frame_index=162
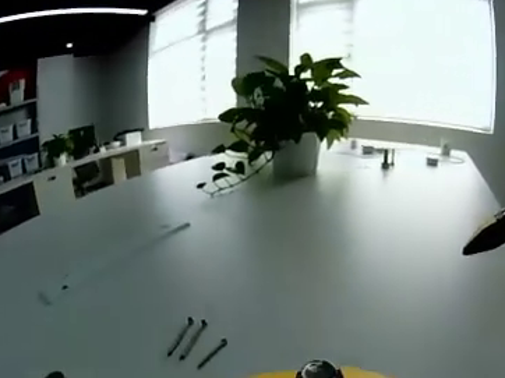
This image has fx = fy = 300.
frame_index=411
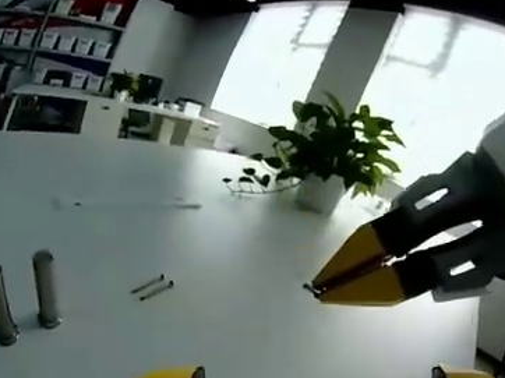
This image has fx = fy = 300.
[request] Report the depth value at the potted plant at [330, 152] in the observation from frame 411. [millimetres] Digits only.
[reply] 815
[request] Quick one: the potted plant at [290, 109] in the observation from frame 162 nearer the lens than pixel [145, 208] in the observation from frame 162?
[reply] no
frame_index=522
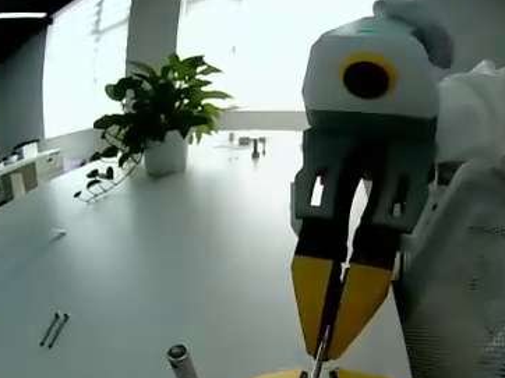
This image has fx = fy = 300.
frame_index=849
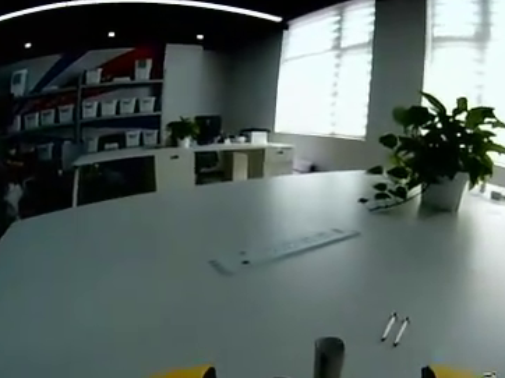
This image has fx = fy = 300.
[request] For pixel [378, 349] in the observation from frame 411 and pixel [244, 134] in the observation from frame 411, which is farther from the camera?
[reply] pixel [244, 134] in the observation from frame 411
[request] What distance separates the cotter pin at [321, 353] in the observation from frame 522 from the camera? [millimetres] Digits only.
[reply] 112
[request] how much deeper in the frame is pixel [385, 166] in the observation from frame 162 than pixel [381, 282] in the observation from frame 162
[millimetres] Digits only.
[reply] 617
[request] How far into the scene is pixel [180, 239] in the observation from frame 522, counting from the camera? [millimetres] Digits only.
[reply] 439
